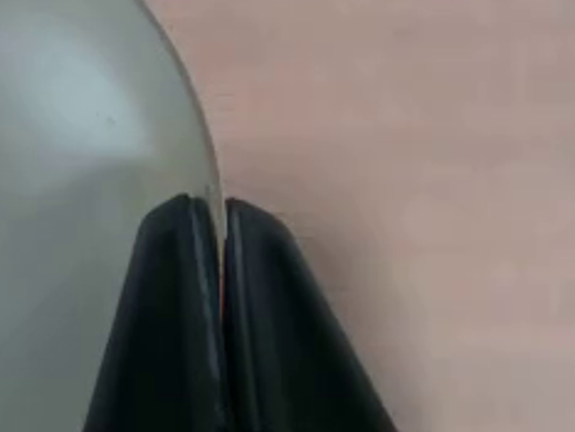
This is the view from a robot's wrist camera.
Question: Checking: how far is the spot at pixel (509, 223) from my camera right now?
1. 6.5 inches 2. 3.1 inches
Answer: 1

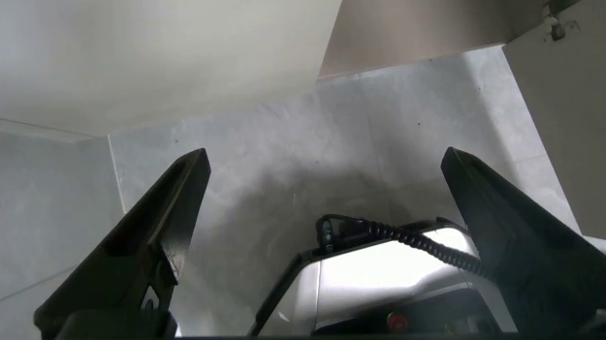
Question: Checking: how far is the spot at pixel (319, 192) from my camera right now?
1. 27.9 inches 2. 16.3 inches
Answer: 1

